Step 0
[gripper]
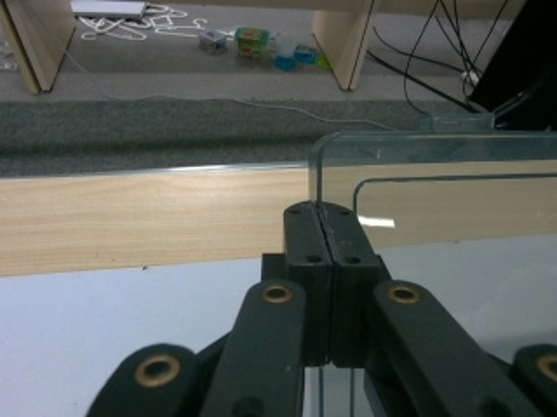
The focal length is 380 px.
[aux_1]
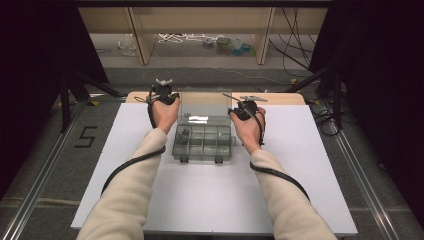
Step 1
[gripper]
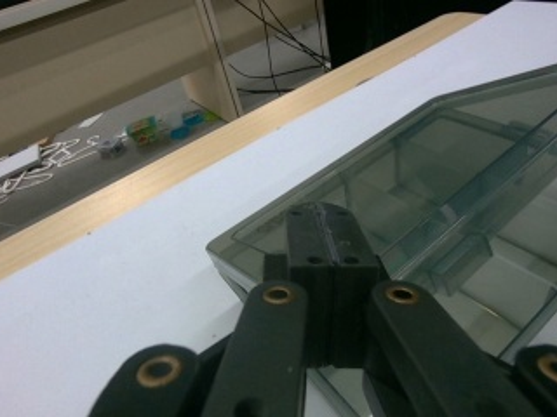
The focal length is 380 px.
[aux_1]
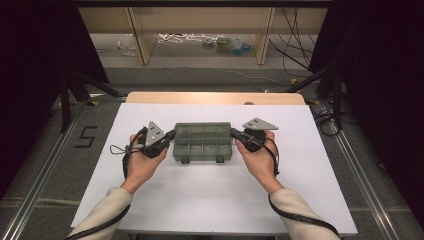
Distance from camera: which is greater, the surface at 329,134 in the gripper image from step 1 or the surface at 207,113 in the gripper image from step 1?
surface at 207,113 in the gripper image from step 1
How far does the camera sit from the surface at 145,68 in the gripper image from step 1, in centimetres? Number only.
148.3
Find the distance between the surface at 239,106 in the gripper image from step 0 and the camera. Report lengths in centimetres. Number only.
146.8
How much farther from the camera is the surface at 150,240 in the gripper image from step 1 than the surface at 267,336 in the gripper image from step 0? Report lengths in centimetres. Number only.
23.4
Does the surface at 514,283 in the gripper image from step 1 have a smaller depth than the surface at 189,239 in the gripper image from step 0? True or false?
True.
